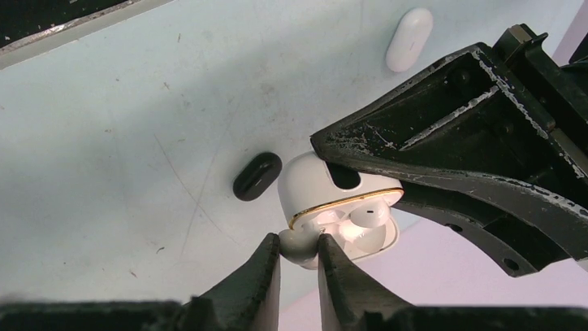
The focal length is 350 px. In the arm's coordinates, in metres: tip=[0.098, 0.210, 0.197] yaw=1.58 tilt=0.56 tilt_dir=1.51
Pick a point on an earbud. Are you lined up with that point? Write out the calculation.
Earbud: at (369, 215)
Spot straight below the gripper: (298, 237)
Error right in the image ≈ 0.030 m
Error up in the image ≈ 0.005 m
Image right, in the arm's axes = (cos(yaw), sin(yaw)) = (cos(1.58), sin(1.58)) = (-0.009, 1.000)
Image up, in the arm's axes = (-sin(yaw), cos(yaw)) = (-1.000, -0.009)
Move = error right × image right + error up × image up = 0.030 × (-0.009, 1.000) + 0.005 × (-1.000, -0.009) = (-0.005, 0.030) m
Target = tip + move = (0.098, 0.210) + (-0.005, 0.030) = (0.093, 0.240) m
Length of the move = √((-0.005)² + 0.030²) = 0.030 m
Lined up (within 0.02 m)? 0.030 ≥ 0.02, so no
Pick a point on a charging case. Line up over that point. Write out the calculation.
Charging case: at (324, 190)
Spot straight below the gripper: (298, 237)
Error right in the image ≈ 0.015 m
Error up in the image ≈ 0.017 m
Image right, in the arm's axes = (cos(yaw), sin(yaw)) = (cos(1.58), sin(1.58)) = (-0.009, 1.000)
Image up, in the arm's axes = (-sin(yaw), cos(yaw)) = (-1.000, -0.009)
Move = error right × image right + error up × image up = 0.015 × (-0.009, 1.000) + 0.017 × (-1.000, -0.009) = (-0.017, 0.015) m
Target = tip + move = (0.098, 0.210) + (-0.017, 0.015) = (0.081, 0.225) m
Length of the move = √((-0.017)² + 0.015²) = 0.023 m
Already lined up (within 0.02 m)? 0.023 ≥ 0.02, so no
